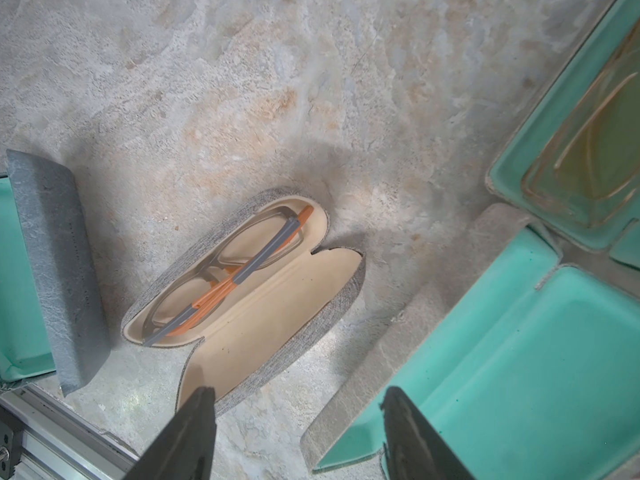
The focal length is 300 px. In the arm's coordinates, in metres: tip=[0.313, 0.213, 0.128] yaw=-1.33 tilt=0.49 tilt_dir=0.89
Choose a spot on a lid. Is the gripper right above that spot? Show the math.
Lid: at (618, 162)
Where the gripper would land: (337, 318)
Gap right in the image ≈ 0.125 m
Gap up in the image ≈ 0.074 m
Image right, in the arm's axes = (cos(yaw), sin(yaw)) = (cos(-1.33), sin(-1.33)) = (0.238, -0.971)
Image up, in the arm's axes = (-sin(yaw), cos(yaw)) = (0.971, 0.238)
Move = gap right * image right + gap up * image up = 0.125 * (0.238, -0.971) + 0.074 * (0.971, 0.238) = (0.102, -0.104) m
New position = tip + move = (0.313, 0.213) + (0.102, -0.104) = (0.415, 0.109) m
Distance to move = sqrt(0.102^2 + (-0.104)^2) = 0.146 m
Lined up (within 0.02 m)? 0.146 >= 0.02, so no
